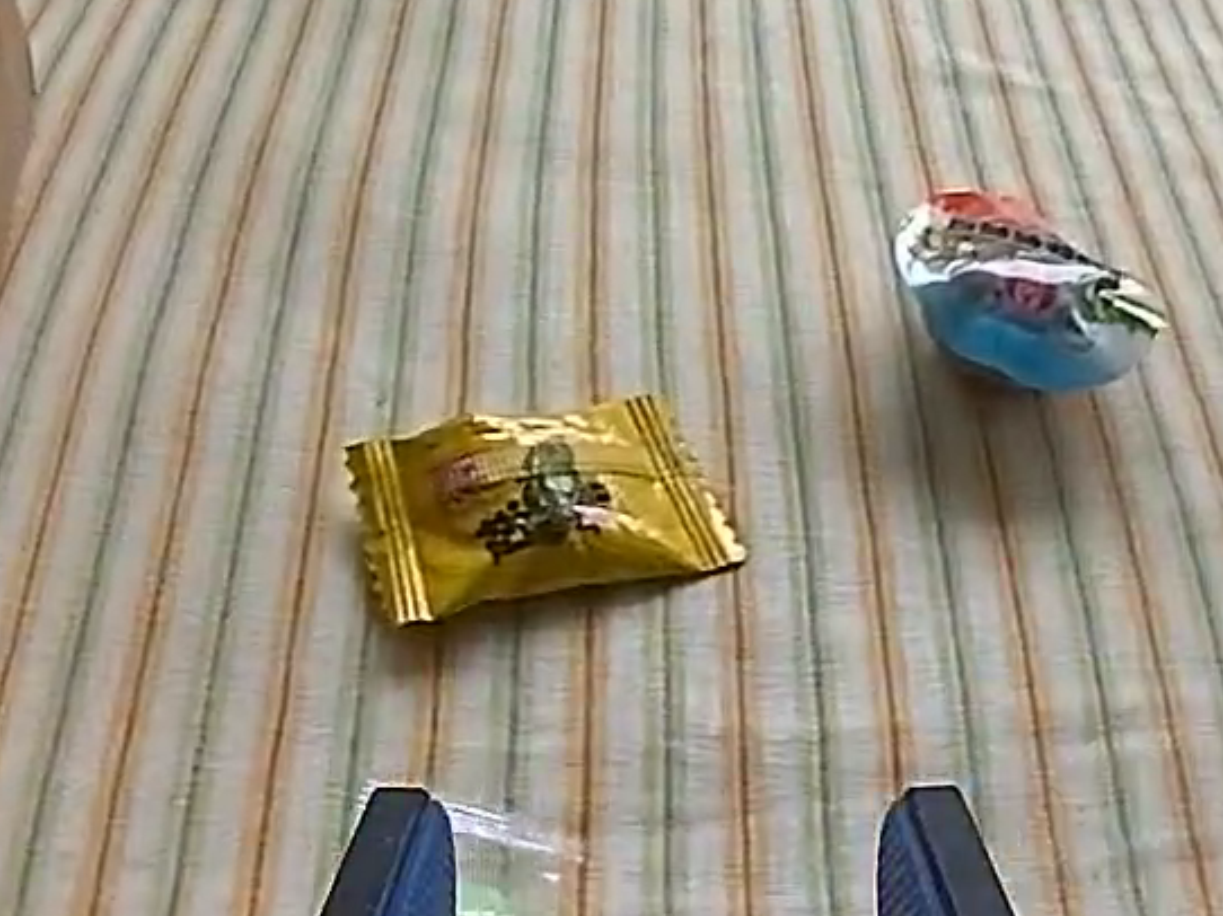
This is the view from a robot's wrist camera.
- Looking at the picture, what's the actual width of the yellow candy in m? Reply in plain English.
- Around 0.022 m across.
- Report the longest visible dimension of the yellow candy. Give it in m. Reply in plain English.
- Roughly 0.045 m.
- Give me the depth of the yellow candy. Give it in m. Reply in plain English.
- Looks like 0.169 m.
